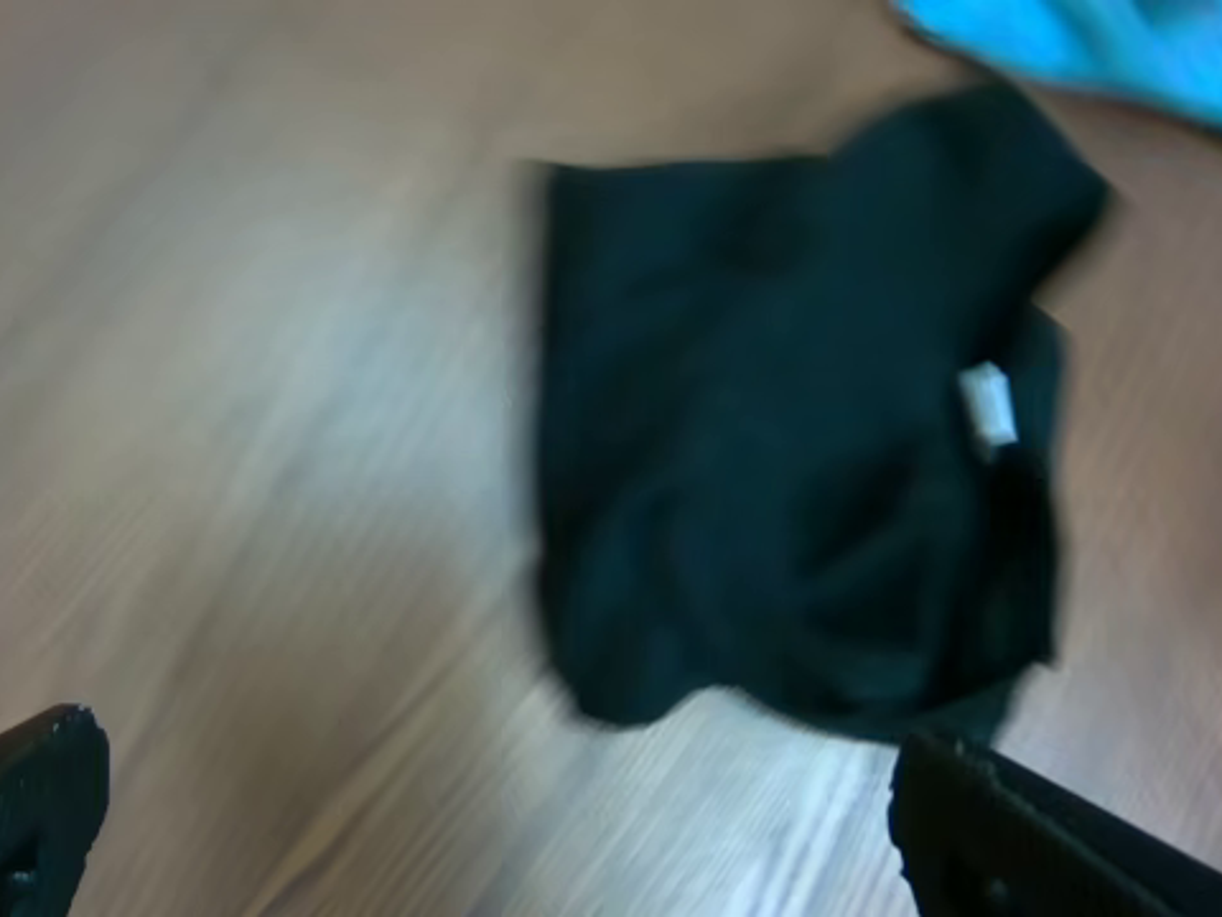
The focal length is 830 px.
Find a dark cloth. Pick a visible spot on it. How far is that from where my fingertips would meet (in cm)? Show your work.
Where the fingertips would meet: at (496, 752), depth ≈ 9.5 cm
Dark cloth: at (798, 556), depth ≈ 32.0 cm
Forward = object depth - fingertip depth = 32.0 - 9.5 = 22.5 cm
Right of the fingertips ≈ 11.4 cm
Down from the fingertips ≈ 0.4 cm
Straight-line distance = √(forward² + right² + down²) = √(22.5² + 11.4² + 0.4²) = 25.2 cm
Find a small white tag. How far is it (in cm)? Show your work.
Position in the image: (986, 385)
Opposite edges: (978, 364), (1002, 445)
Size in pixels = √((1002 - 978)² + (445 - 364)²) = 84 px
Real size ≈ 3.3 cm
Depth = focal length × real size / size in pixels = 830 × 3.3 / 84 = 32.6 cm
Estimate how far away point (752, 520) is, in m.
0.32
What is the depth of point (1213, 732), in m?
0.38
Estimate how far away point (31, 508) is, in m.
0.32
